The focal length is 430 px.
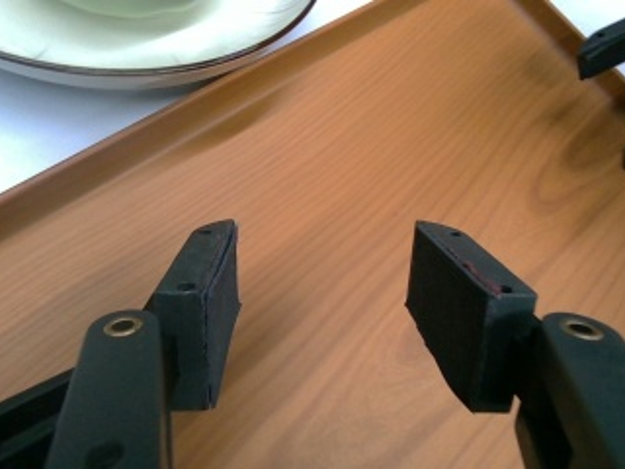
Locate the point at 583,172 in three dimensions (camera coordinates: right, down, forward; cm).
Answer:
(16.9, -3.9, 27.6)

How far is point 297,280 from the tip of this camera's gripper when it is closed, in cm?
7.5

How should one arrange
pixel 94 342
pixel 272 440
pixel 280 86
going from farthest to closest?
1. pixel 280 86
2. pixel 272 440
3. pixel 94 342

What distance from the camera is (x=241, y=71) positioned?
8.06 inches

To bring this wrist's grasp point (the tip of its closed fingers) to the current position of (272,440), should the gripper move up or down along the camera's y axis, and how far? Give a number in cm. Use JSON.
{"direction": "down", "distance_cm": 6.9}

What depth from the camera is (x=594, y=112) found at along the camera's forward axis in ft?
1.001

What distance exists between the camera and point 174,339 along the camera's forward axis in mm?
76

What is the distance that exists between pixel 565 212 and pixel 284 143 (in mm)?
171

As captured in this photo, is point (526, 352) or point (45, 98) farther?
point (45, 98)

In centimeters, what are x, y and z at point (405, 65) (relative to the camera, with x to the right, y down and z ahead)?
(5.7, -10.4, 26.5)

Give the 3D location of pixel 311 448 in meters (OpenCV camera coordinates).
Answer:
(-0.001, 0.081, 0.161)

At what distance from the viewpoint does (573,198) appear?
10.40 inches

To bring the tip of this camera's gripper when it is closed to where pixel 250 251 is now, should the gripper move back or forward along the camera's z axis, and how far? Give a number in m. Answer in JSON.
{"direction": "forward", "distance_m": 0.071}

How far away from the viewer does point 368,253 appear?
20.4cm

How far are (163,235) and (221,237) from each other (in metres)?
0.086

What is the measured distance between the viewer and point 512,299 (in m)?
0.076

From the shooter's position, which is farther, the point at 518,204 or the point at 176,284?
the point at 518,204

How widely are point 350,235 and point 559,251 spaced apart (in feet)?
0.412

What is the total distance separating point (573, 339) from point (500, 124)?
0.231 meters

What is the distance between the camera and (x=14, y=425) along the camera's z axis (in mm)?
64

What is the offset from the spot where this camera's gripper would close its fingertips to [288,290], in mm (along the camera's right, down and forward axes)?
(-12, 17, 70)

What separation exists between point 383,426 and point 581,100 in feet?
0.875

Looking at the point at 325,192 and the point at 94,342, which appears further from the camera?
the point at 325,192

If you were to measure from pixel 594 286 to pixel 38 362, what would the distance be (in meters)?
0.268

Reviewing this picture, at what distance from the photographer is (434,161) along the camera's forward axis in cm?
24.2

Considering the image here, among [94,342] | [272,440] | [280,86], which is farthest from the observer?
[280,86]

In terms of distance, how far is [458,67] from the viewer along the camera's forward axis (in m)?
0.280
